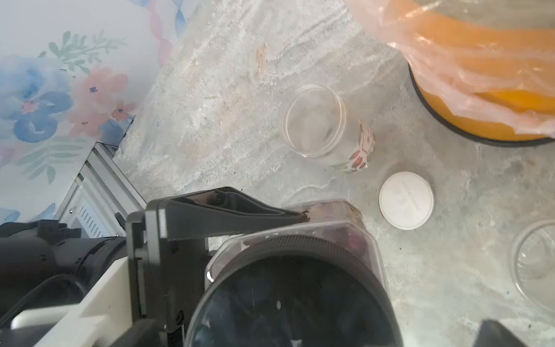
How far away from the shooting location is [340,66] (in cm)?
46.2

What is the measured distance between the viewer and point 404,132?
0.40 meters

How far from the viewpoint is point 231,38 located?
22.74 inches

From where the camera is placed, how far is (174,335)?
0.22 meters

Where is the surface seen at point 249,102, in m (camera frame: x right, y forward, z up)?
(-0.042, 0.537, 0.106)

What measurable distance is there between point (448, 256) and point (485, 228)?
51 millimetres

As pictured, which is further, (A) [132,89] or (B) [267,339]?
(A) [132,89]

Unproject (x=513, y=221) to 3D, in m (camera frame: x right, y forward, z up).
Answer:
(0.253, 0.331, -0.048)

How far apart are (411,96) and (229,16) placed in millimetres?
356

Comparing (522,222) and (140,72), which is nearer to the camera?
(522,222)

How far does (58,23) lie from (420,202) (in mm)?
605

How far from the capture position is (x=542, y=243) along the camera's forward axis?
316mm

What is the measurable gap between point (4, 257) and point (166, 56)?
1.823ft

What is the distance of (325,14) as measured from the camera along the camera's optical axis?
0.49 metres

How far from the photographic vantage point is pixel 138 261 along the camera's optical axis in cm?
21.2

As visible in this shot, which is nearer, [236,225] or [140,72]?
[236,225]

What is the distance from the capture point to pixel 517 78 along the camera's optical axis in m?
0.17
